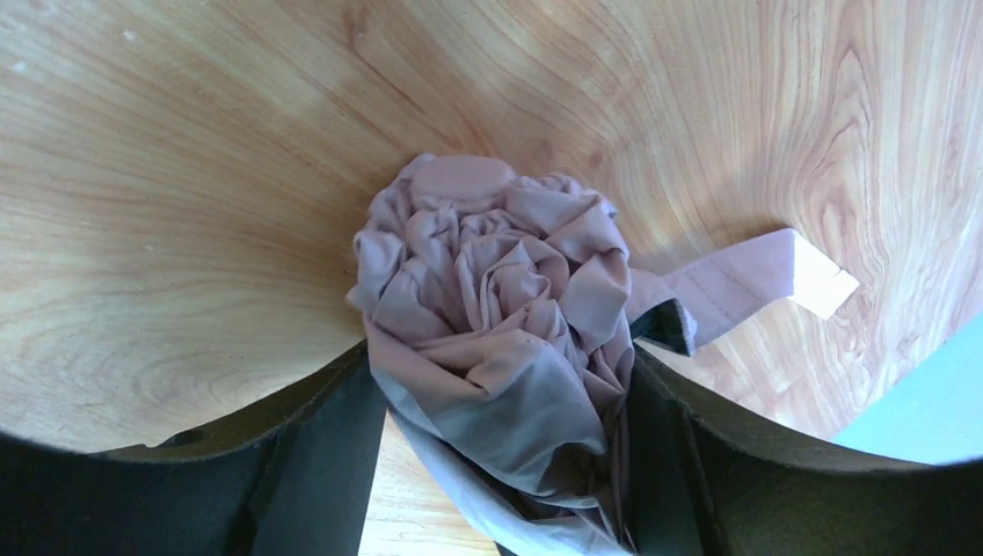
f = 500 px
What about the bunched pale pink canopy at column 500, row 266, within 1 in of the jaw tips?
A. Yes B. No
B

